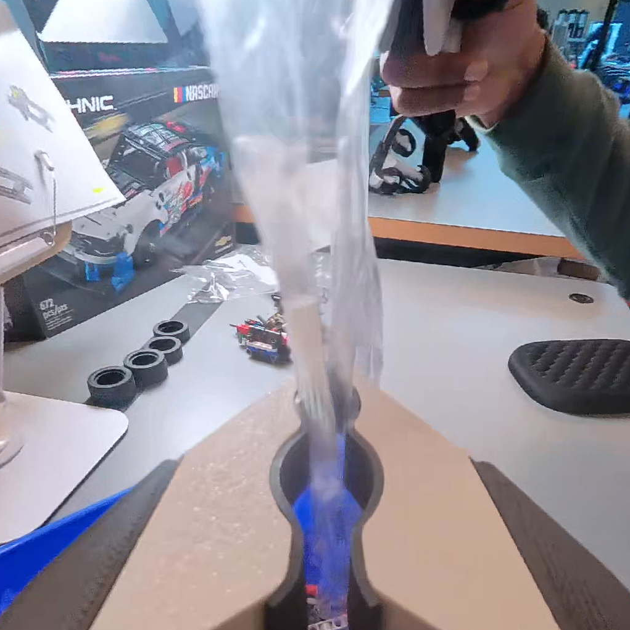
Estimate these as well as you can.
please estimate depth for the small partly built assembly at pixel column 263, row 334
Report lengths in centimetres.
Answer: 58.2 centimetres
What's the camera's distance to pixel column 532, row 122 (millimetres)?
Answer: 390 millimetres
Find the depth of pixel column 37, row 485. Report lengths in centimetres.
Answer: 39.5 centimetres
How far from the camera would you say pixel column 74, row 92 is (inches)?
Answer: 24.2 inches
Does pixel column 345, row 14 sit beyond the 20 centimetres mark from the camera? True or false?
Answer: false
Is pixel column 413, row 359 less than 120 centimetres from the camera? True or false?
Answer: true
